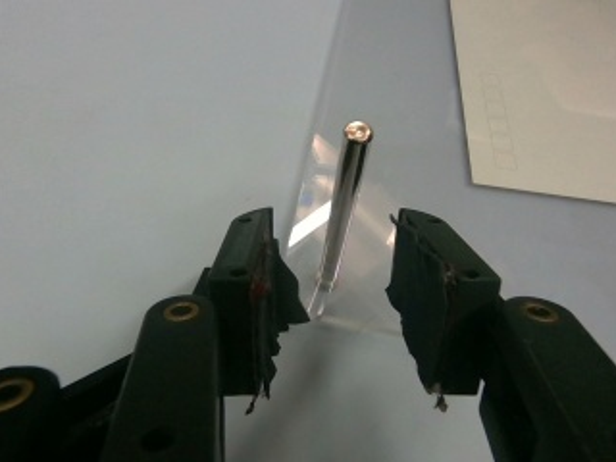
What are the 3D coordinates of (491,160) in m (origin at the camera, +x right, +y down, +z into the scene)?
(0.079, -0.030, 0.182)

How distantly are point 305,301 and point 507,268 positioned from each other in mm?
76

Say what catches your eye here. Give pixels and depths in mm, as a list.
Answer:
- pin (347,203): 105 mm

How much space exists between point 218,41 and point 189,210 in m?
0.105

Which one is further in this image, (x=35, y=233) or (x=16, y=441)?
(x=35, y=233)

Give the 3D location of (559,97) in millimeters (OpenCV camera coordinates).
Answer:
(124, -66, 209)

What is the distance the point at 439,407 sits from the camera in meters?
0.125

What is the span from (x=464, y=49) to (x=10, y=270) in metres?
0.231

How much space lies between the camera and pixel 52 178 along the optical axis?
158 millimetres

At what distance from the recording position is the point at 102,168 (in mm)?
163

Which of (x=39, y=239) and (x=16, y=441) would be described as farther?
(x=39, y=239)

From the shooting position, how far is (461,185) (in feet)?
0.569

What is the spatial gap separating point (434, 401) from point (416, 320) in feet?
0.177

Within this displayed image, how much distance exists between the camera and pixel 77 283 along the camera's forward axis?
137 millimetres

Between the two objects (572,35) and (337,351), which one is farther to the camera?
(572,35)

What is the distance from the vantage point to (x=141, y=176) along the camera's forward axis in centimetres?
16.2

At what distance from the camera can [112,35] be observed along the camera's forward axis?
0.207 m

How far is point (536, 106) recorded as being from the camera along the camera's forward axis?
0.667ft
